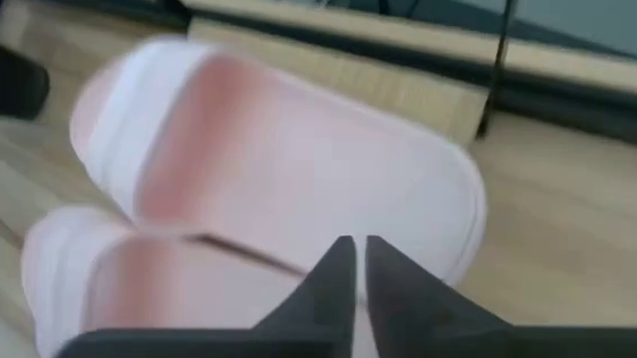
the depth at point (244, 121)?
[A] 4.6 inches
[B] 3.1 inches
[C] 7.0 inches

C

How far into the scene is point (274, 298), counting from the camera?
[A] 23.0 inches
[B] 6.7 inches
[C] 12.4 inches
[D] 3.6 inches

B

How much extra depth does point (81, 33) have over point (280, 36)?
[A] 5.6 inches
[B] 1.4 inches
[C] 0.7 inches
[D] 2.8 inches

A

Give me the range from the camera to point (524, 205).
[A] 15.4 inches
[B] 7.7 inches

B

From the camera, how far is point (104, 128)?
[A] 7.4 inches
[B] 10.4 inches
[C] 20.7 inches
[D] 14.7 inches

A

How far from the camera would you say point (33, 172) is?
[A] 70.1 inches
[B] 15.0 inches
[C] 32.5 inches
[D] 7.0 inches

B

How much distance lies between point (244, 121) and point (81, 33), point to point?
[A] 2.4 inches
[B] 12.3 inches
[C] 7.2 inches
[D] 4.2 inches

B

